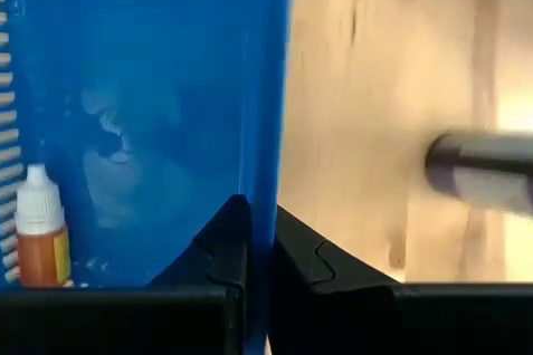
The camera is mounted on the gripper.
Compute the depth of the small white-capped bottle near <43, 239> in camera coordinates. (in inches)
6.3 in

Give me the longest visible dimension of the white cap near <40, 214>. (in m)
0.031 m

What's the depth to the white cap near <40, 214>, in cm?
16.0 cm

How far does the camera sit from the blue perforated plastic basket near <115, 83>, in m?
0.167 m

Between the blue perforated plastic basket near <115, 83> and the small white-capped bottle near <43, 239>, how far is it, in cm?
7.7 cm

